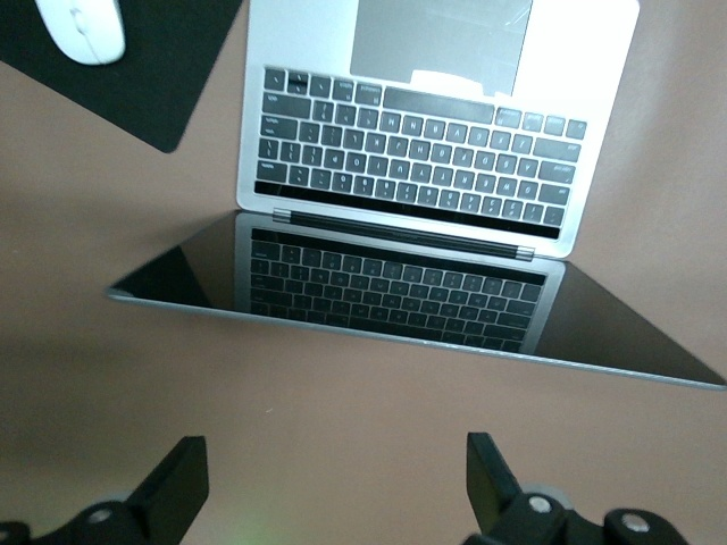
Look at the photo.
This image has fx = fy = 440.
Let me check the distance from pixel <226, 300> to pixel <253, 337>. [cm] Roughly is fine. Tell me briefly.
Best guess: 21 cm.
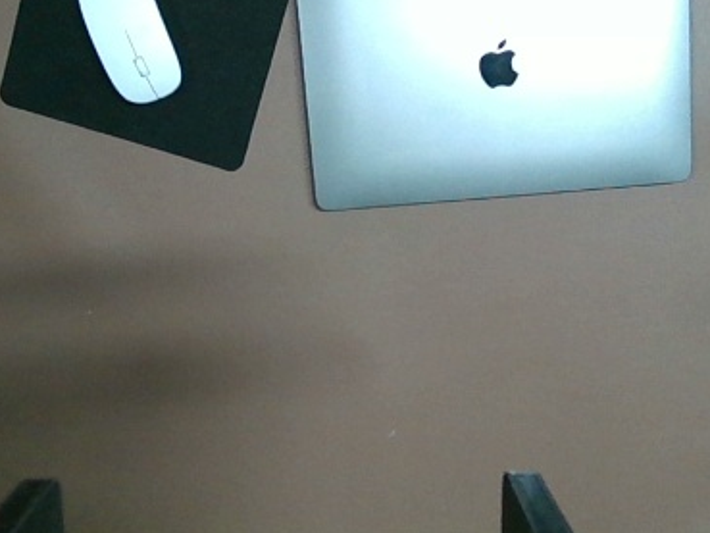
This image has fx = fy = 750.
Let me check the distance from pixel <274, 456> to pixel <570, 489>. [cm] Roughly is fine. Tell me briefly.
Best guess: 26 cm.
